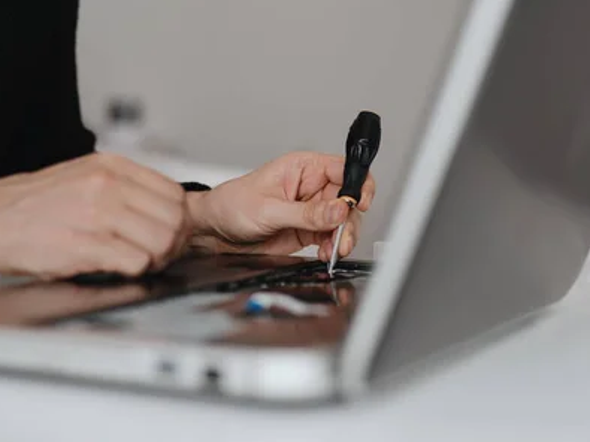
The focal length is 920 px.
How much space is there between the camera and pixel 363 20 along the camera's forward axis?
2.91 meters

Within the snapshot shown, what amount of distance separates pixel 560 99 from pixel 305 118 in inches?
99.1

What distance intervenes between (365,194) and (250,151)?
213 cm

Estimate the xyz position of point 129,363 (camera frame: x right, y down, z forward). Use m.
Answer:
(-0.07, 0.06, 0.41)

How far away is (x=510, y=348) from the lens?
571 mm

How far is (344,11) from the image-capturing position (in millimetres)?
2921

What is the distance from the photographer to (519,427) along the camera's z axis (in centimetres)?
40

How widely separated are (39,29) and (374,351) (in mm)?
950

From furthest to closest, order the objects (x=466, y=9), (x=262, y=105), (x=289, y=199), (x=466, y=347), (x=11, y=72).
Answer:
(x=262, y=105), (x=11, y=72), (x=289, y=199), (x=466, y=347), (x=466, y=9)

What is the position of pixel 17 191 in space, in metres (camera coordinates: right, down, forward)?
(-0.19, -0.02, 0.64)

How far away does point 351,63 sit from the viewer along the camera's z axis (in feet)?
9.60

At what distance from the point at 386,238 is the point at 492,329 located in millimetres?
221

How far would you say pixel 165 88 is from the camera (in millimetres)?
3000

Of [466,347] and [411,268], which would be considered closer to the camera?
[411,268]

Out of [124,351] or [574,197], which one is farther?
[574,197]

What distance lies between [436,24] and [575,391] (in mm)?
2512

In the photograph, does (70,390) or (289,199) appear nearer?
(70,390)

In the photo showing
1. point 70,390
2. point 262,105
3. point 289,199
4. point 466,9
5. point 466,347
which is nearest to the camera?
point 466,9

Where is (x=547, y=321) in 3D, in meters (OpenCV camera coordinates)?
(0.19, 0.08, 0.68)

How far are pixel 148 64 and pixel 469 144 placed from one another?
2721mm

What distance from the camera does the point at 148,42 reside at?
300cm

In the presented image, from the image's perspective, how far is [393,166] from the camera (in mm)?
2690

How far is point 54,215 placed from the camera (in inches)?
24.0
